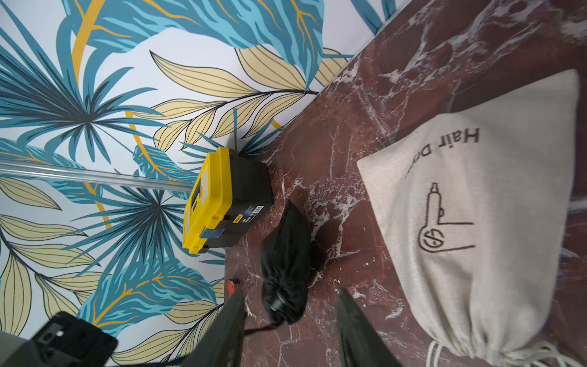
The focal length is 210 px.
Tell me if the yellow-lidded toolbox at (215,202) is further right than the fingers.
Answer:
no
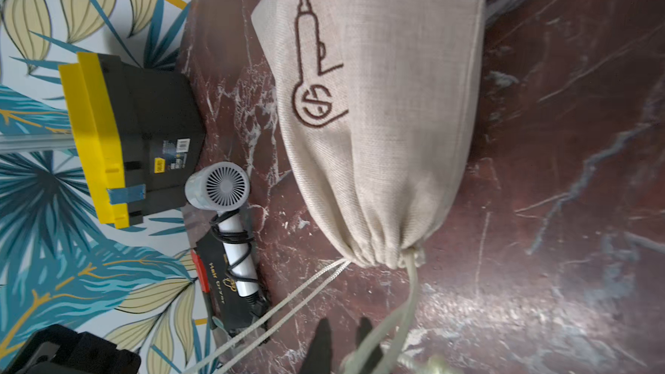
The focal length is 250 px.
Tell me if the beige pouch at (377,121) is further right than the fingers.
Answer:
yes
